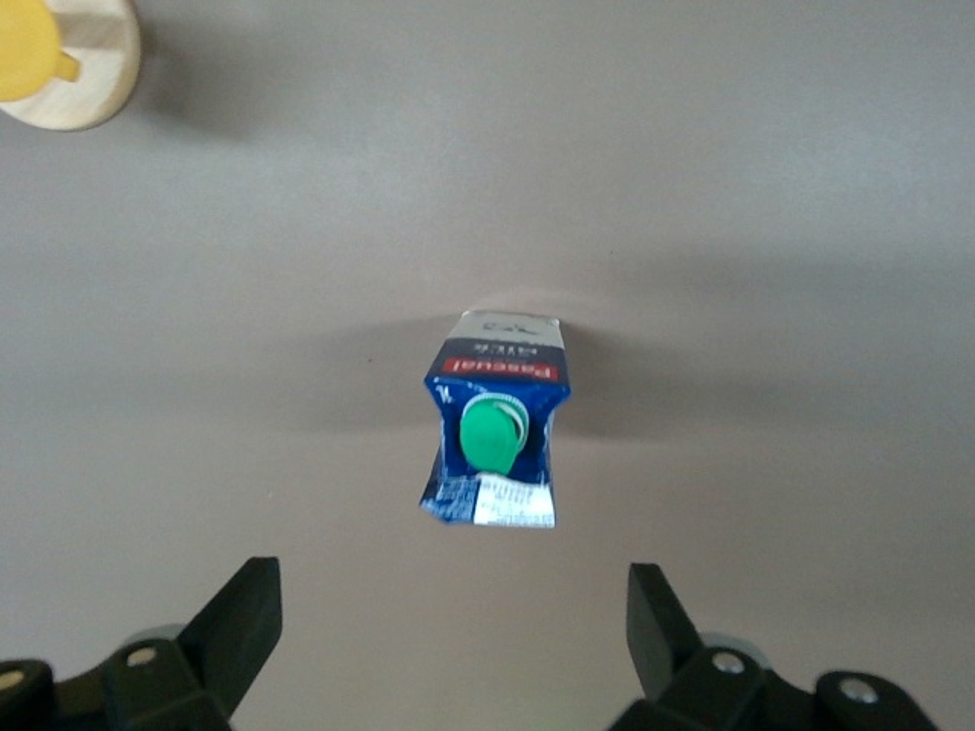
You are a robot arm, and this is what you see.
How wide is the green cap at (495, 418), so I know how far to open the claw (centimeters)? Approx. 2.9 cm.
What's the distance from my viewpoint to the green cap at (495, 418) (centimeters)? Approx. 26.2 cm.
